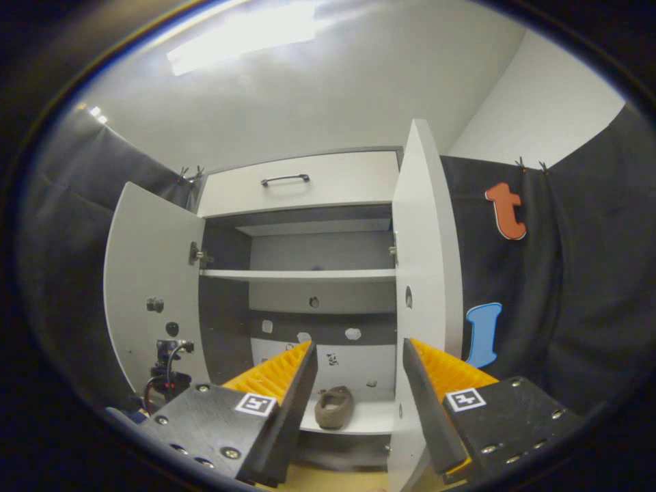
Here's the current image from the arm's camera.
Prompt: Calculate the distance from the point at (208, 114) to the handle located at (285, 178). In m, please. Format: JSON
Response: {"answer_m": 1.775}

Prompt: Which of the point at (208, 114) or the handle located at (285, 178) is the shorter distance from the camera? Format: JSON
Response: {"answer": "handle located at (285, 178)"}

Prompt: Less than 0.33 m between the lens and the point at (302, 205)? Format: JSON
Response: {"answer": false}

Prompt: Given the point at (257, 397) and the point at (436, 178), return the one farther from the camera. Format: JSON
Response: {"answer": "point at (436, 178)"}

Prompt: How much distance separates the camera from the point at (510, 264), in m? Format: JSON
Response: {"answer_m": 0.559}

